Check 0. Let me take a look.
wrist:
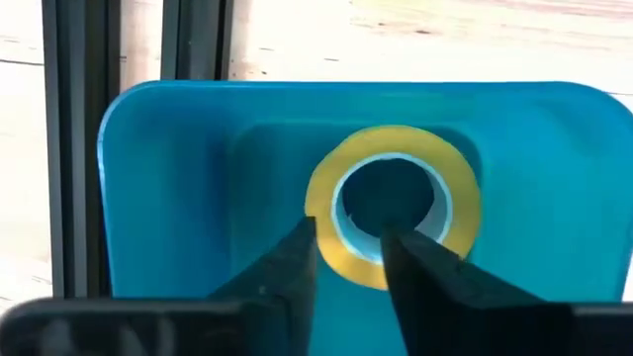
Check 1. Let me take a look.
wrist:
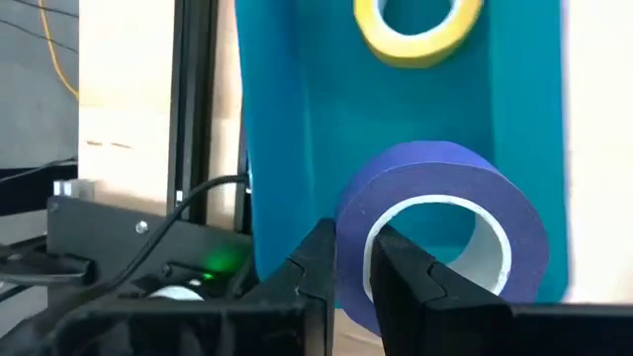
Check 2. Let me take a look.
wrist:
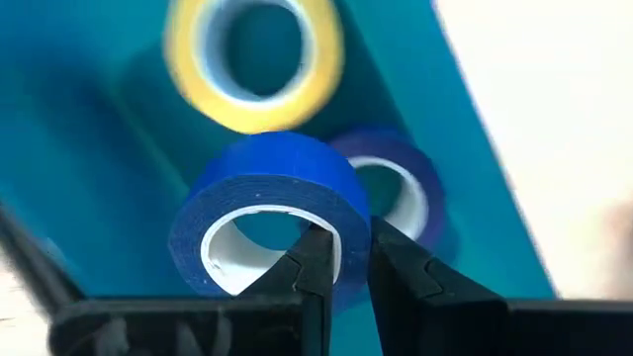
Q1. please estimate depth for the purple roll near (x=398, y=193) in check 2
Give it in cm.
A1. 15.2

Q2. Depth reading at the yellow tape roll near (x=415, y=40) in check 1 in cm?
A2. 16.0

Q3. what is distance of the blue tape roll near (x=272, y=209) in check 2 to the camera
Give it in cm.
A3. 8.8

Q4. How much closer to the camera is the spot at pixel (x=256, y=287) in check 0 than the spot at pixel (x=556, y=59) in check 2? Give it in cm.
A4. 7.2

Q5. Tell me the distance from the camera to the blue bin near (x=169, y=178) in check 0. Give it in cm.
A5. 11.1

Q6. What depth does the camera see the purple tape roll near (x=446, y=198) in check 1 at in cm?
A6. 8.8

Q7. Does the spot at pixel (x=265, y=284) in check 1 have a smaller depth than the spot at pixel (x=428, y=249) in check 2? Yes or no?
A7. Yes

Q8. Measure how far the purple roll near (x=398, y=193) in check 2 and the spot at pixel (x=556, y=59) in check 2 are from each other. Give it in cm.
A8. 8.7

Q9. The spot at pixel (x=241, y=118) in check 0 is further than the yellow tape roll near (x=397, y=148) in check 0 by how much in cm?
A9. 2.8

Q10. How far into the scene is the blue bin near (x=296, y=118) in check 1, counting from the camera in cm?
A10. 20.0

